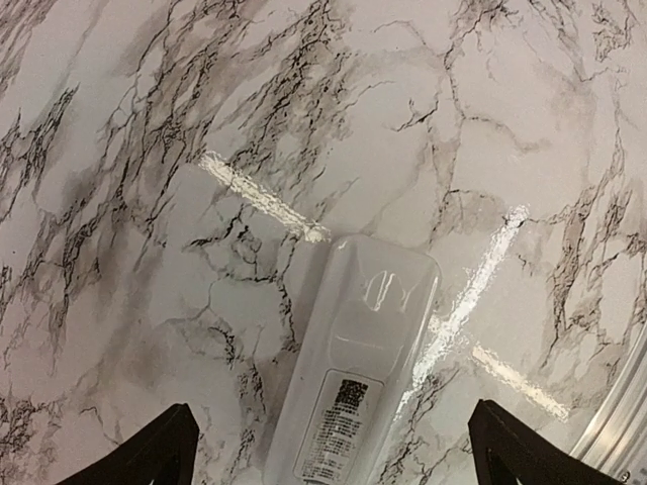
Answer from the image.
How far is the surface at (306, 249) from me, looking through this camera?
Roughly 15.3 centimetres from the viewpoint.
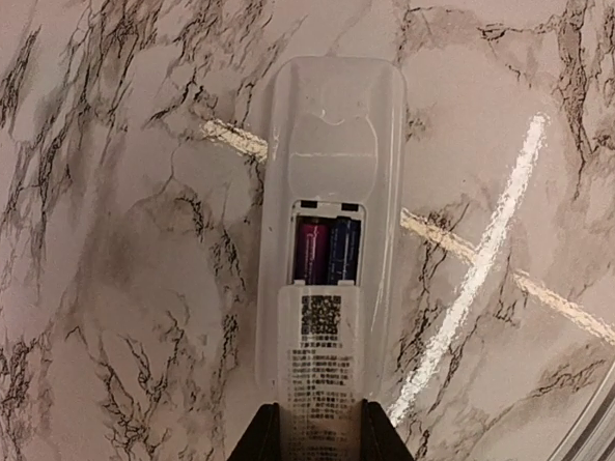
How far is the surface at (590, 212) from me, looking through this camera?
Roughly 11.8 centimetres from the viewpoint.
